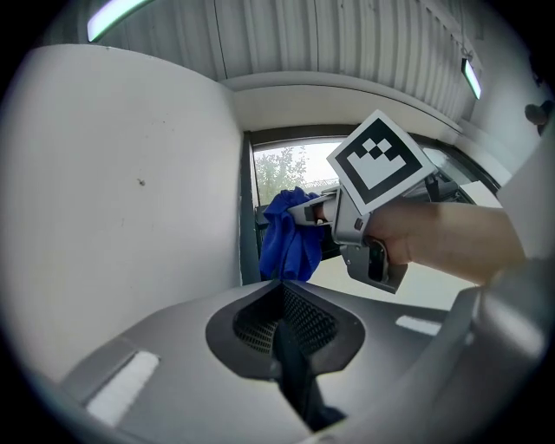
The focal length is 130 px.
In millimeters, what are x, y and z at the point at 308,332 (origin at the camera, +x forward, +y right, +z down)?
(72, 19, 77)

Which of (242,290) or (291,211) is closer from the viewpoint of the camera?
(242,290)

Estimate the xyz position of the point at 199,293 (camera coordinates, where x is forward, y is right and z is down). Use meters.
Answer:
(0.090, -0.067, 0.061)

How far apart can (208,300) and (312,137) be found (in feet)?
3.51

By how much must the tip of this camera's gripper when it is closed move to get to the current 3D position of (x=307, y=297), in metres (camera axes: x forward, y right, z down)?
(-0.031, 0.010, -0.002)

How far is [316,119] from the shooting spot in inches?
32.07

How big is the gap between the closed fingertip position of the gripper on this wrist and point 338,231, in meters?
0.07

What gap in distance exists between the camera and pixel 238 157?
1.456ft

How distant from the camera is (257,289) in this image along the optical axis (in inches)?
3.55

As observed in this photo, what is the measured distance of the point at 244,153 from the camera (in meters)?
0.52

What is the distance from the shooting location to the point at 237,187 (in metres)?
0.32

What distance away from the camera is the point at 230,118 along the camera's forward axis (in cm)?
40.3

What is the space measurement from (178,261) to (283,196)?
0.522ft

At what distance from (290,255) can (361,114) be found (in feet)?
4.25

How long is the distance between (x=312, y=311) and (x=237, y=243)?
7.36 inches

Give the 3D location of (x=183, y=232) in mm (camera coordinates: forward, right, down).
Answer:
(94, -79, 11)

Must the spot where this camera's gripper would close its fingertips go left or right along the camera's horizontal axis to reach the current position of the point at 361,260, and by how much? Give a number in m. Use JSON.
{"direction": "right", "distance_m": 0.081}

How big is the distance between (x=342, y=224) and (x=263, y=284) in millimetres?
91

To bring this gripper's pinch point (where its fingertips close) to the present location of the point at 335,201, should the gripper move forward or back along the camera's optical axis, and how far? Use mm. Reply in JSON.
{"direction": "forward", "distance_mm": 26}

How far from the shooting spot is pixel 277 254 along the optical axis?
0.562 ft

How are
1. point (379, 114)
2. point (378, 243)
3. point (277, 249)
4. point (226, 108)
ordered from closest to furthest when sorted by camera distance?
point (379, 114) → point (378, 243) → point (277, 249) → point (226, 108)

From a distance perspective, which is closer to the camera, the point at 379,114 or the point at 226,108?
the point at 379,114

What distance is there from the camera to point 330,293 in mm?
82

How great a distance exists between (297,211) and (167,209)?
14.5cm

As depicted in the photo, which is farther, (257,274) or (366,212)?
(257,274)

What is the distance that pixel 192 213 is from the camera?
0.370 feet

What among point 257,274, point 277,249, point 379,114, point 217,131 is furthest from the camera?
point 217,131
